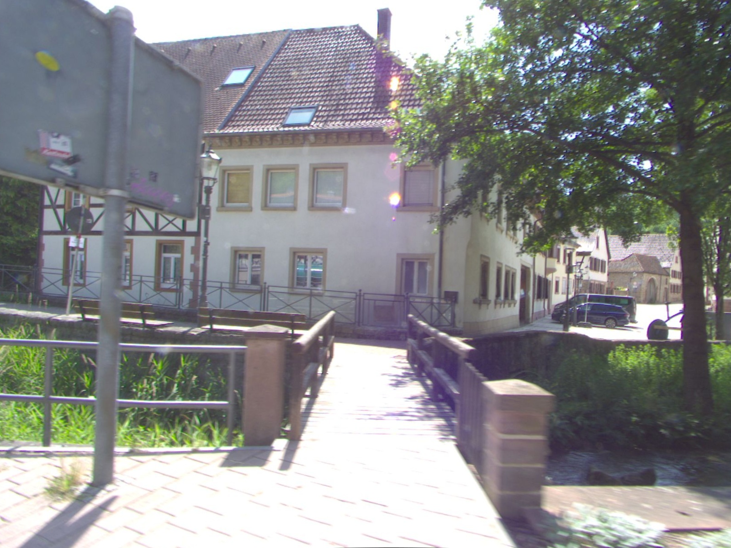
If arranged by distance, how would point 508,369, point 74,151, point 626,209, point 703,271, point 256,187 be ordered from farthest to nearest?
point 256,187, point 626,209, point 508,369, point 703,271, point 74,151

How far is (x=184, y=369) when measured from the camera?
8537 millimetres

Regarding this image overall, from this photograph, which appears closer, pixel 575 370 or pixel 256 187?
pixel 575 370

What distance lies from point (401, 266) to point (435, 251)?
1.20 meters

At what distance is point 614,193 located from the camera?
12.7 meters

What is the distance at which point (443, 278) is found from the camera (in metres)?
14.5

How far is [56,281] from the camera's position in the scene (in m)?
19.5

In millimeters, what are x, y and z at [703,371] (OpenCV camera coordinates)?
(7448, 2064, 9450)

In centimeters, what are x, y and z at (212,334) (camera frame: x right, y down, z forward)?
(-288, 110, 862)

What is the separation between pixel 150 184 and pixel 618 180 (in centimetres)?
1346

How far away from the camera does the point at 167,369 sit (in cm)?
867

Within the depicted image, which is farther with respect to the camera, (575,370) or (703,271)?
(575,370)

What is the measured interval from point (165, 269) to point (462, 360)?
12.9m

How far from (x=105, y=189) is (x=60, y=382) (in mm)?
7082

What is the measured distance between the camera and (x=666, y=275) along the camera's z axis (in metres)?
70.0

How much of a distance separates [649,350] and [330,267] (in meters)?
11.5

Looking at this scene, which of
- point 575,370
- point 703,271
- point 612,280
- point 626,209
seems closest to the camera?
point 703,271

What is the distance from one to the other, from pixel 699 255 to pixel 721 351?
7.77m

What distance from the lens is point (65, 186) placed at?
10.0 ft

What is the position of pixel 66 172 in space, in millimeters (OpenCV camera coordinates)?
(-1972, -646, 3092)

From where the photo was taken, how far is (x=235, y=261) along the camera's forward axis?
16673 mm

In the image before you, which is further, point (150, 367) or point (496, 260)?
point (496, 260)

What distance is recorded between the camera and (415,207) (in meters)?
14.8
